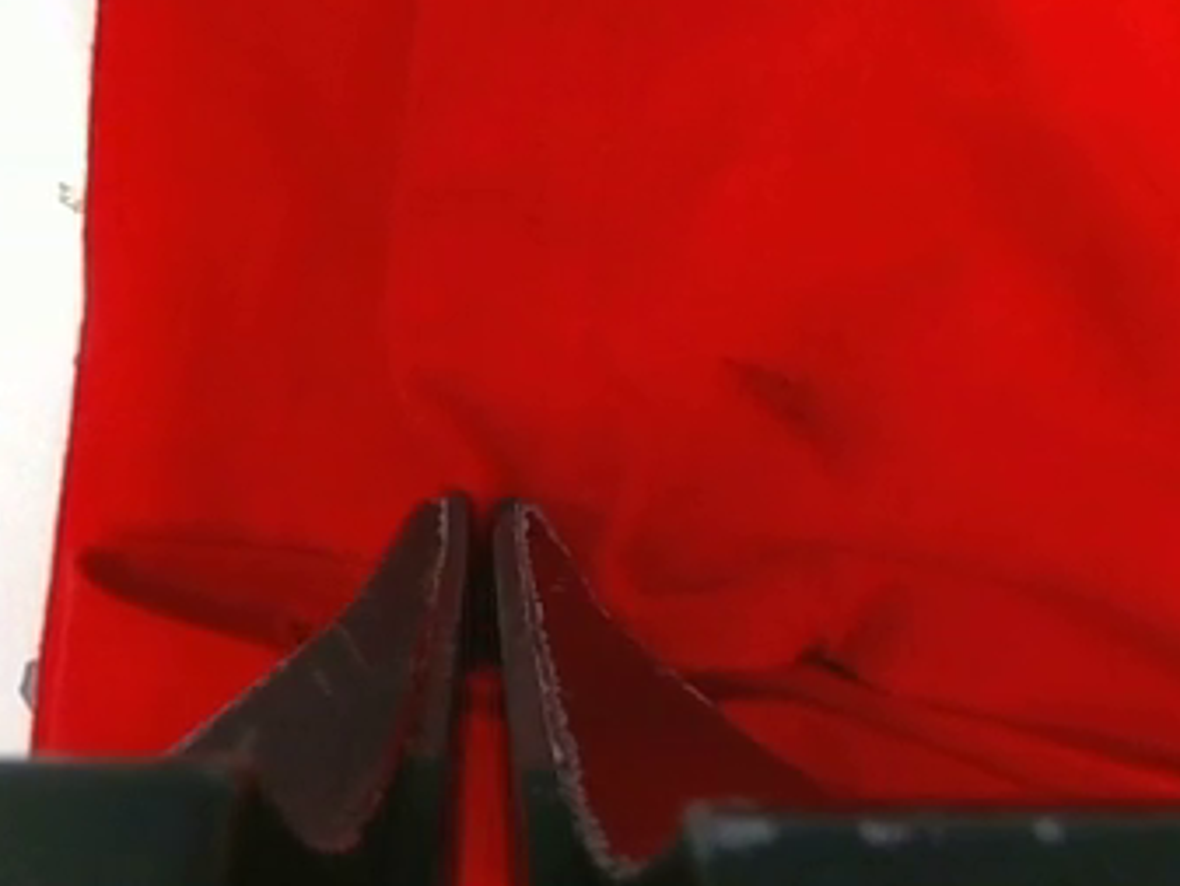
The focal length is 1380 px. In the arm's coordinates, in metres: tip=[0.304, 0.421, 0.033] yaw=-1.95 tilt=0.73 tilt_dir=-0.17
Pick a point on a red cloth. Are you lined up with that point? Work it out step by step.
Red cloth: pixel (859, 54)
Spot straight below the gripper: (500, 509)
Error right in the image ≈ 0.038 m
Error up in the image ≈ 0.052 m
Image right, in the arm's axes = (cos(yaw), sin(yaw)) = (cos(-1.95), sin(-1.95)) = (-0.370, -0.929)
Image up, in the arm's axes = (-sin(yaw), cos(yaw)) = (0.929, -0.370)
Move = error right * image right + error up * image up = 0.038 * (-0.370, -0.929) + 0.052 * (0.929, -0.370) = (0.034, -0.055) m
Target = tip + move = (0.304, 0.421) + (0.034, -0.055) = (0.338, 0.366) m
Length of the move = sqrt(0.034^2 + (-0.055)^2) = 0.065 m
Lined up (within 0.02 m)? 0.065 >= 0.02, so no
